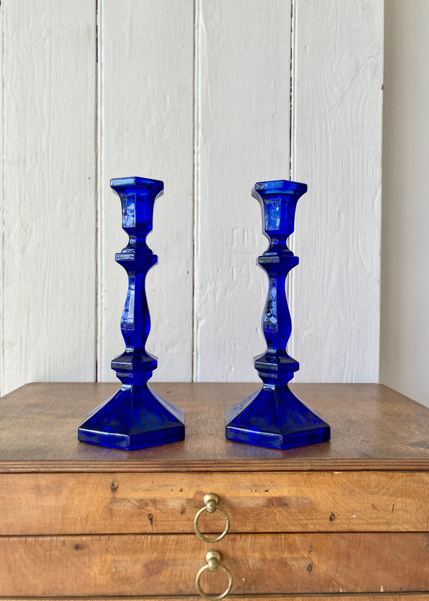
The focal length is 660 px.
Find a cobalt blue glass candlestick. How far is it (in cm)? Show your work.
Pixel: (136, 362)
Opposite edges: (133, 449), (138, 177)
Size in the image = sqrt((138 - 133)^2 + (449 - 177)^2) = 272 px
Physical size: about 24.8 cm
Depth = focal length * physical size / size in the image = 660 * 24.8 / 272 = 60.2 cm
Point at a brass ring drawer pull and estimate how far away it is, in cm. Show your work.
Pixel: (211, 509)
Opposite edges: (210, 492), (213, 541)
Size in the image = sqrt((213 - 210)^2 + (541 - 492)^2) = 49 px
Physical size: about 4.0 cm
Depth = focal length * physical size / size in the image = 660 * 4.0 / 49 = 53.9 cm
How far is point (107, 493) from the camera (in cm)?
54.4
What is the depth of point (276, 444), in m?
0.576
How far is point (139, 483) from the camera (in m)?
0.545
